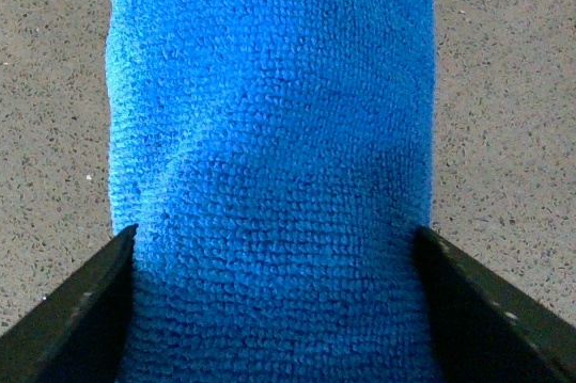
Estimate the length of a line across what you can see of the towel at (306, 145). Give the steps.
Actual size ≈ 8.0 cm
Opposite edges: (109, 151), (431, 142)
Size in pixels = √((431 - 109)² + (151 - 142)²) = 322 px
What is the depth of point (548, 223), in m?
0.247
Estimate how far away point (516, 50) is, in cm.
27.2
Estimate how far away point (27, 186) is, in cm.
26.6
